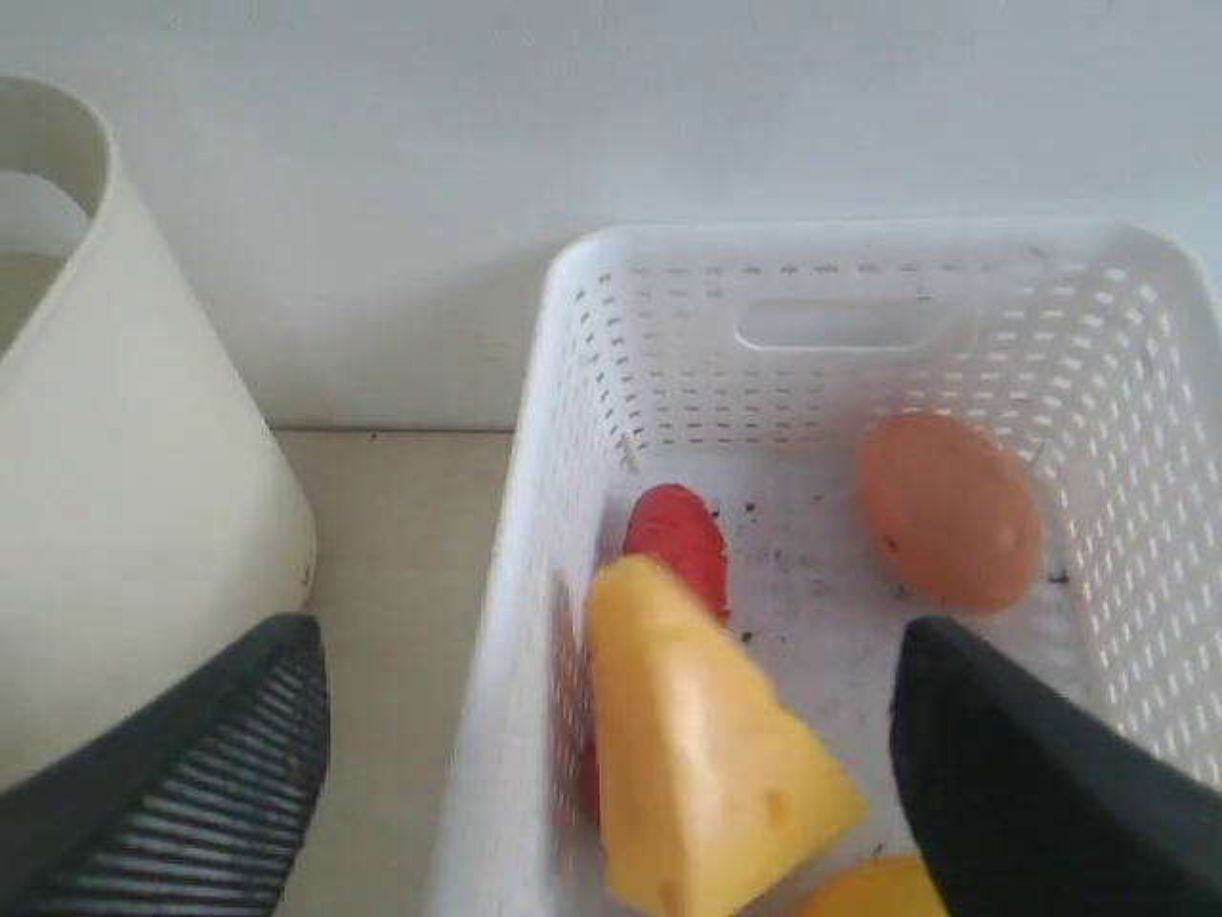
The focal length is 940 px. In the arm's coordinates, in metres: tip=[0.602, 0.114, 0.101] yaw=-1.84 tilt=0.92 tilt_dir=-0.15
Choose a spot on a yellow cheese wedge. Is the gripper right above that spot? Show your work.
Yellow cheese wedge: at (707, 746)
Where the gripper would land: (662, 792)
Gap right in the image ~ 0.008 m
Gap up in the image ~ 0.007 m
Image right, in the arm's axes = (cos(yaw), sin(yaw)) = (cos(-1.84), sin(-1.84)) = (-0.266, -0.964)
Image up, in the arm's axes = (-sin(yaw), cos(yaw)) = (0.964, -0.266)
Move = gap right * image right + gap up * image up = 0.008 * (-0.266, -0.964) + 0.007 * (0.964, -0.266) = (0.005, -0.010) m
Target = tip + move = (0.602, 0.114) + (0.005, -0.010) = (0.607, 0.104) m
Distance to move = sqrt(0.005**2 + (-0.010)**2) = 0.011 m
Lined up (within 0.02 m)? 0.011 < 0.02, so yes
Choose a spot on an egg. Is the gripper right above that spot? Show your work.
Egg: at (948, 511)
Where the gripper would land: (662, 792)
Gap right in the image ~ 0.070 m
Gap up in the image ~ 0.072 m
Image right, in the arm's axes = (cos(yaw), sin(yaw)) = (cos(-1.84), sin(-1.84)) = (-0.266, -0.964)
Image up, in the arm's axes = (-sin(yaw), cos(yaw)) = (0.964, -0.266)
Move = gap right * image right + gap up * image up = 0.070 * (-0.266, -0.964) + 0.072 * (0.964, -0.266) = (0.051, -0.087) m
Target = tip + move = (0.602, 0.114) + (0.051, -0.087) = (0.653, 0.027) m
Distance to move = sqrt(0.051**2 + (-0.087)**2) = 0.101 m
Lined up (within 0.02 m)? 0.101 >= 0.02, so no
